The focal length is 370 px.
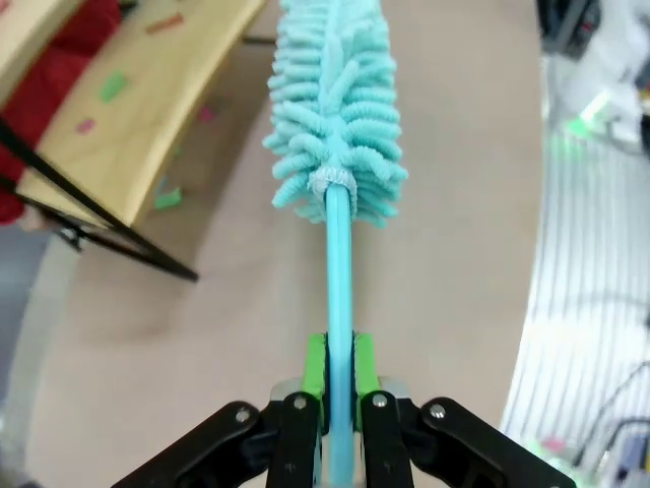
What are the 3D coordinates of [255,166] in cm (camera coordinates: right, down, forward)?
(-9.9, -11.2, 47.4)

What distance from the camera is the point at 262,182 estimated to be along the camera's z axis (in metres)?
0.465

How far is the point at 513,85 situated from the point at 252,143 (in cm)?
41.5

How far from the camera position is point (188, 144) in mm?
496

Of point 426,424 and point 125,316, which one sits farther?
point 125,316

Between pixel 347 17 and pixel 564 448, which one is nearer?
pixel 347 17

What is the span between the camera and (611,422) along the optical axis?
45.1 centimetres

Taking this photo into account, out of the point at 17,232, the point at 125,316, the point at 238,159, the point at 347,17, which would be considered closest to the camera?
the point at 347,17

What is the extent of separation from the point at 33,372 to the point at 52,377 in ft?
4.563

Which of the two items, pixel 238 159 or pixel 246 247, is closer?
pixel 246 247

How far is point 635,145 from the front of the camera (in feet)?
1.959

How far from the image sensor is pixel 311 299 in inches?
16.37

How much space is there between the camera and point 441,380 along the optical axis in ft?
1.248

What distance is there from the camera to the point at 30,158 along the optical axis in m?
0.160

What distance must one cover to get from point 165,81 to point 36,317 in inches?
66.08

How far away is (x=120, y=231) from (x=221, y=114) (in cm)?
30.4

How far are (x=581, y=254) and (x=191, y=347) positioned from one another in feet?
2.087

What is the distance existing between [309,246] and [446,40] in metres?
0.424

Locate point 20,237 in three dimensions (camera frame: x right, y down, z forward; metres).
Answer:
(-1.664, -0.073, 1.477)

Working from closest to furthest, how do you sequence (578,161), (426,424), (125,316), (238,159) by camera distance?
(426,424) < (125,316) < (238,159) < (578,161)

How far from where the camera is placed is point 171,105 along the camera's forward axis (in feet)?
1.046

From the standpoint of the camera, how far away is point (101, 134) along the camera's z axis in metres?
0.317

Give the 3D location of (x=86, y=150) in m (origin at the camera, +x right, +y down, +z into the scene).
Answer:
(-0.251, -0.103, 0.312)
